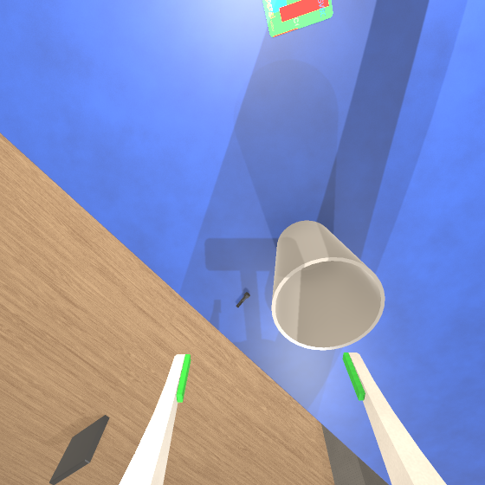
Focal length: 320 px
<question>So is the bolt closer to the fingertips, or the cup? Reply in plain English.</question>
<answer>I'd say the cup.</answer>
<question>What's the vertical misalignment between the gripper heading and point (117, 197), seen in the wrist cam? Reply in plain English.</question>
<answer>1.5 cm up in the tool frame.</answer>
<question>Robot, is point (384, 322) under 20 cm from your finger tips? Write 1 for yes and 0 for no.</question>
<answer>0</answer>
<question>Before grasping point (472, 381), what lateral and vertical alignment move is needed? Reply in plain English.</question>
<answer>30.2 cm to the right and 24.1 cm down should do it.</answer>
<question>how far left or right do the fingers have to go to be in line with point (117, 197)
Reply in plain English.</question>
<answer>Maybe 14.3 cm to the left.</answer>
